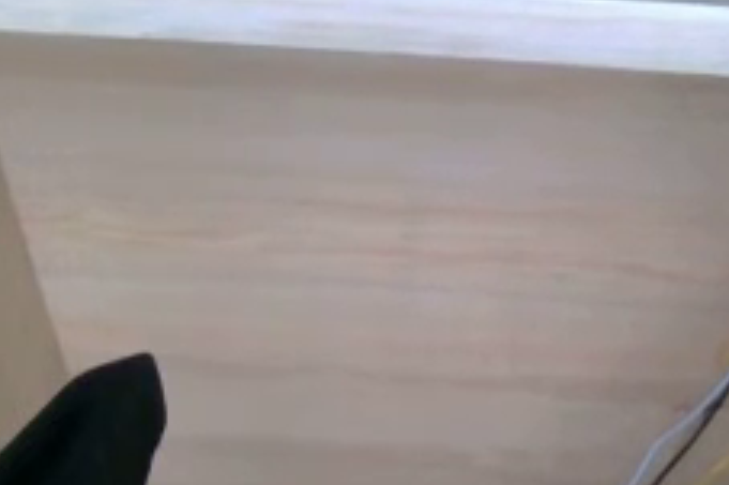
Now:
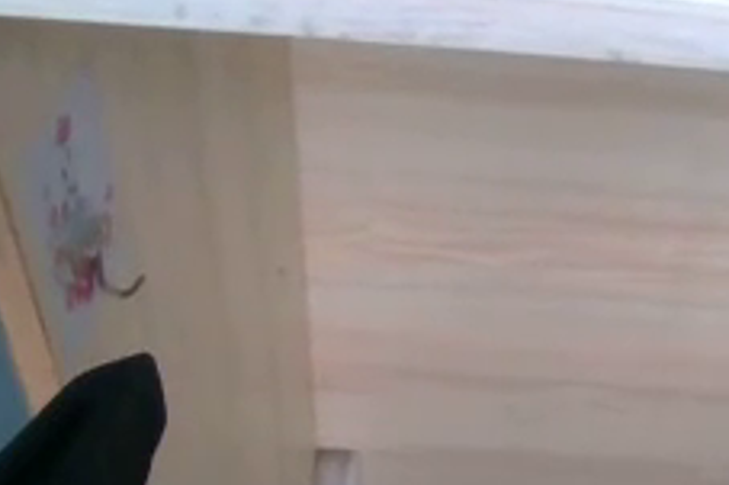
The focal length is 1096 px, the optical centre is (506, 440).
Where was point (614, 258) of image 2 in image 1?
[330, 242]
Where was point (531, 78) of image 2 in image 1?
[202, 62]
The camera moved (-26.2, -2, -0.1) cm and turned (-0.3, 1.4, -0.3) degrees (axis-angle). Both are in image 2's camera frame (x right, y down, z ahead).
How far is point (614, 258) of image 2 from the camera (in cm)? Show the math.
Same point in image 1: (330, 242)
Lens distortion: small
Corrected for the turn = (330, 242) rotated by (0.3, -1.4, 0.3) degrees = (303, 234)
Shift in x = 303 - 614 = -311 px
Pixels from centre = 303 - 506 = -203 px
Depth = (focal length * move right - pixels from centre * move ahead) / shift = (1096 * (-26.2) - (-203) * (-0.1)) / (-311) = (-28715.2 - 20.3) / (-311) = -28735.5 / (-311) = 92.4 cm
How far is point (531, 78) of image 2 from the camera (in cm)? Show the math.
Same point in image 1: (202, 62)
Lens distortion: small
Corrected for the turn = (202, 62) rotated by (0.3, -1.4, 0.3) degrees = (174, 51)
Shift in x = 174 - 531 = -357 px
Pixels from centre = 174 - 506 = -332 px
Depth = (focal length * move right - pixels from centre * move ahead) / shift = (1096 * (-26.2) - (-332) * (-0.1)) / (-357) = (-28715.2 - 33.2) / (-357) = -28748.4 / (-357) = 80.5 cm
